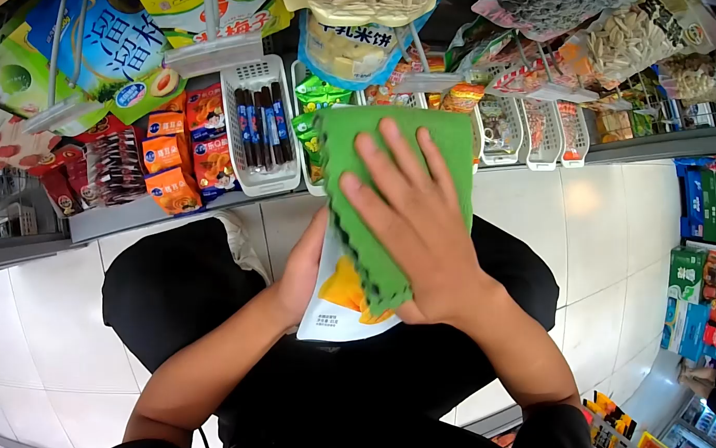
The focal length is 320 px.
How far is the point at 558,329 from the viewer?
0.959m

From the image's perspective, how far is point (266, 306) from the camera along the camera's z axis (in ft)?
0.857

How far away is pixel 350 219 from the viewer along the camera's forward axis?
0.204 metres

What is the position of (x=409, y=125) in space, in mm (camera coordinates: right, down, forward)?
(40, -74, 230)

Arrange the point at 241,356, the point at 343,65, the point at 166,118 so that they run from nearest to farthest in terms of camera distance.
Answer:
1. the point at 241,356
2. the point at 343,65
3. the point at 166,118

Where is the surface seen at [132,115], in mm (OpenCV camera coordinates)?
(-309, -165, 349)

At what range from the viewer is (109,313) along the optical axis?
26.5 cm

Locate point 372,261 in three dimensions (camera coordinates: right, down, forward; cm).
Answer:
(0.9, 2.4, 20.2)

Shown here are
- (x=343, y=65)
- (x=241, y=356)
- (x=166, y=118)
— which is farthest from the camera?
(x=166, y=118)

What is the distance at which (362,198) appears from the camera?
0.673 feet

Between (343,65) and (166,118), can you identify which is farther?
(166,118)

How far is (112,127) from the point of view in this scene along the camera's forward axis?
0.504 m

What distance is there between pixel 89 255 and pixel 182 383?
72.9cm

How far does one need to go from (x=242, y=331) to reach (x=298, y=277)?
0.292 ft

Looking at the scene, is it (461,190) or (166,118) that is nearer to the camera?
(461,190)

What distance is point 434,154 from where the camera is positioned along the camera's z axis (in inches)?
9.50

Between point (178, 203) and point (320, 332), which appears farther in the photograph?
point (178, 203)

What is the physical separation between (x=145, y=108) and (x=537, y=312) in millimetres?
571

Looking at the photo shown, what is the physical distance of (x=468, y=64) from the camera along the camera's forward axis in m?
0.424

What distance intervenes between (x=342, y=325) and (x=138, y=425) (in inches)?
10.09

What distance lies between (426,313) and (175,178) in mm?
520

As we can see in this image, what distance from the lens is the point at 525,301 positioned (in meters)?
0.319

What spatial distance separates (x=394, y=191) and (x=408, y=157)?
0.100 feet
